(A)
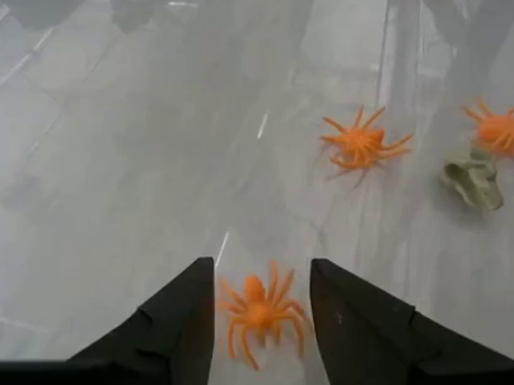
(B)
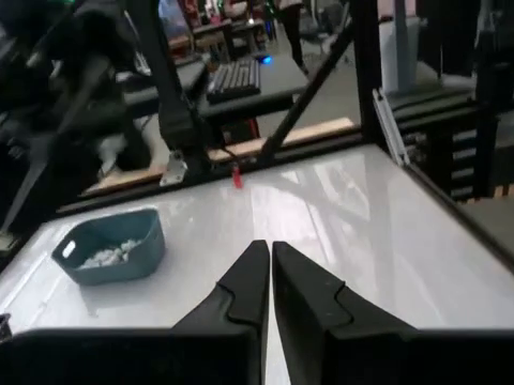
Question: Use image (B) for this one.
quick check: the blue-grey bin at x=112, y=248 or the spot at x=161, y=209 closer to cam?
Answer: The blue-grey bin at x=112, y=248, by the look of it.

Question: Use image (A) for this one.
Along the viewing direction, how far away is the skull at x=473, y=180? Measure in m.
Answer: Around 0.136 m.

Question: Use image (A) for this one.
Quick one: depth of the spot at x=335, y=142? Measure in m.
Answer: It's roughly 0.160 m from the lens.

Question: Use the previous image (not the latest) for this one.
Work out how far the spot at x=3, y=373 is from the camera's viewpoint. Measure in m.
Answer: Around 0.033 m.

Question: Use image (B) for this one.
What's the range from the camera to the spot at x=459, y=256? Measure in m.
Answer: Its depth is about 0.395 m.

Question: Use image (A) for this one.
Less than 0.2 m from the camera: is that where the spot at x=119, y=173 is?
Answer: yes

